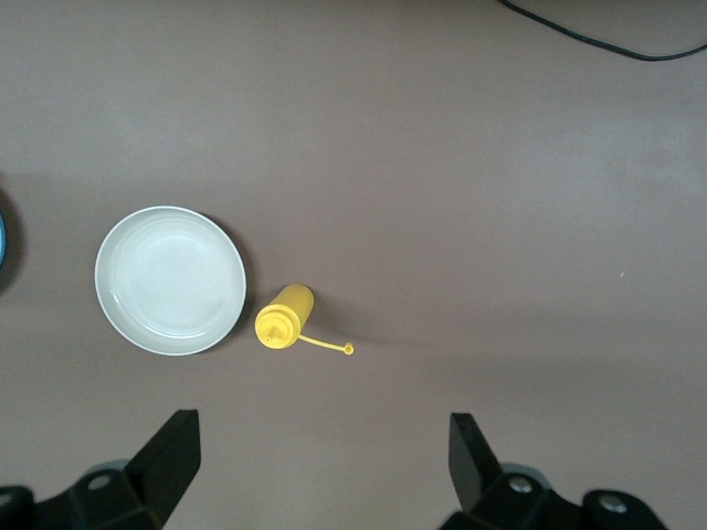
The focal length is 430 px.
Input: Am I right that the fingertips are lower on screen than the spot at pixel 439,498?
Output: no
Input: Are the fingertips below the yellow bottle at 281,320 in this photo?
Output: yes
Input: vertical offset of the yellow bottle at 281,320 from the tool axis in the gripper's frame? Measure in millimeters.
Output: 25mm down
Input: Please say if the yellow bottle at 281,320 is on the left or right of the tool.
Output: left
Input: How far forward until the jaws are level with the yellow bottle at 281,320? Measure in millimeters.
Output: 265mm
